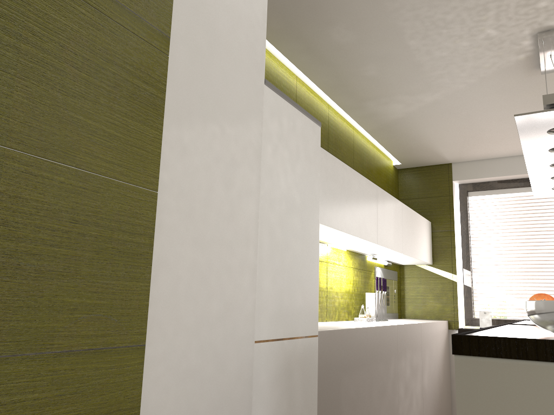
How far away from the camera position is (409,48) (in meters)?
2.76

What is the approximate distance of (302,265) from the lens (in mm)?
2084

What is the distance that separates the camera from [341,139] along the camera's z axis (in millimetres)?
3832

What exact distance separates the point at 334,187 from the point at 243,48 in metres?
1.20

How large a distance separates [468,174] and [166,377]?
4235 millimetres

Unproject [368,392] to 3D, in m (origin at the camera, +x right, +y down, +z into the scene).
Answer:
(0.51, 1.03, 2.66)

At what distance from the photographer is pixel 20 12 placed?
3.36ft

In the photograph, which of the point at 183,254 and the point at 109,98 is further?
the point at 183,254

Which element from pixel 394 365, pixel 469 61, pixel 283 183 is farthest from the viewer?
pixel 394 365

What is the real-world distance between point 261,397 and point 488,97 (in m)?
2.68

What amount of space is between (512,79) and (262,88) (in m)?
2.01

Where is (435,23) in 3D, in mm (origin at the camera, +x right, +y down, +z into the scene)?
(829, -965, 2512)

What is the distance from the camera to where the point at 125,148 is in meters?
1.25

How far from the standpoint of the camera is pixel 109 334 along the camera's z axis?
1.16 meters

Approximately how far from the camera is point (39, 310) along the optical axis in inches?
39.9

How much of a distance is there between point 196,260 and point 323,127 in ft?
7.53

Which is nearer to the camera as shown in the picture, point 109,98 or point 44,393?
point 44,393

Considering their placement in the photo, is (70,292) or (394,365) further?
(394,365)

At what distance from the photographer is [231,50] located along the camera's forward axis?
5.65 ft

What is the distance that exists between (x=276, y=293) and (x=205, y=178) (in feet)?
1.94

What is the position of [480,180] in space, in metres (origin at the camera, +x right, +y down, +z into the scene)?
(2.05, -0.28, 4.83)

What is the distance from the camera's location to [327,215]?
267cm

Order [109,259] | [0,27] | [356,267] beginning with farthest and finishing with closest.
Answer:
[356,267] → [109,259] → [0,27]
